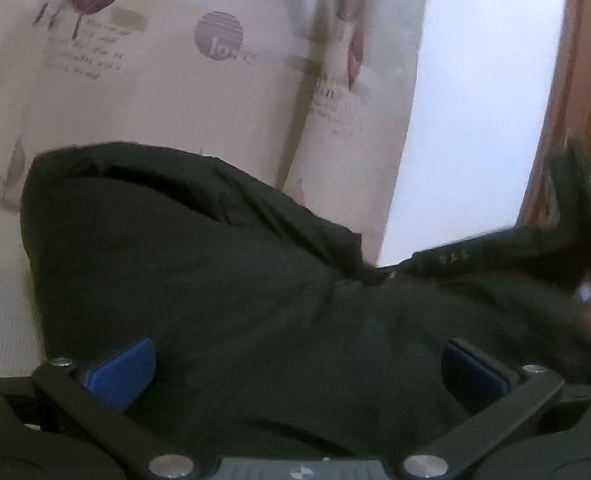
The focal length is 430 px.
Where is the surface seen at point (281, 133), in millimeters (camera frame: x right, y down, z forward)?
(-23, -172, 679)

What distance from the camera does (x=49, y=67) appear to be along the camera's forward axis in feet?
1.53

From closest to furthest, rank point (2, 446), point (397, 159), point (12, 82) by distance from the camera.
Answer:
point (2, 446)
point (12, 82)
point (397, 159)

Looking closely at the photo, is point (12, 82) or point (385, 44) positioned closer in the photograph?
point (12, 82)

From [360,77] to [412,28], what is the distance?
0.525 feet

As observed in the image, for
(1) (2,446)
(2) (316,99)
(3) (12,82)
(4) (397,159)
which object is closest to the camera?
(1) (2,446)

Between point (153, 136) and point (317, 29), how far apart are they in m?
0.31

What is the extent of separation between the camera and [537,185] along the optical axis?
1032mm

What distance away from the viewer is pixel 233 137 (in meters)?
0.65

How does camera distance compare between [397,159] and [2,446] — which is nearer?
[2,446]

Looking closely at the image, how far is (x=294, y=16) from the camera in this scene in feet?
2.04

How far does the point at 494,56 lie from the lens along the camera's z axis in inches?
33.59

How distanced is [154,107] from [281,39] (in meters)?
0.23

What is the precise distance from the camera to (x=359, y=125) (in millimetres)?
708

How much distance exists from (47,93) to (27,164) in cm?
10.4

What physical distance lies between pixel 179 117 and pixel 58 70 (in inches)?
7.73

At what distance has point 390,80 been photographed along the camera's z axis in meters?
0.71

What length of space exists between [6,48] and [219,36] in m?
0.32

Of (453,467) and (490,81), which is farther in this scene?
(490,81)

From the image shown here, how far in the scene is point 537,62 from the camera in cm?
92.2

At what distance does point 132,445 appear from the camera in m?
0.07

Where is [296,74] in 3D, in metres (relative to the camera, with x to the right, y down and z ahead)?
(0.002, -0.266, 0.655)

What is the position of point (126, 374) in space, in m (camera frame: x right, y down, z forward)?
(-0.046, 0.036, 0.106)
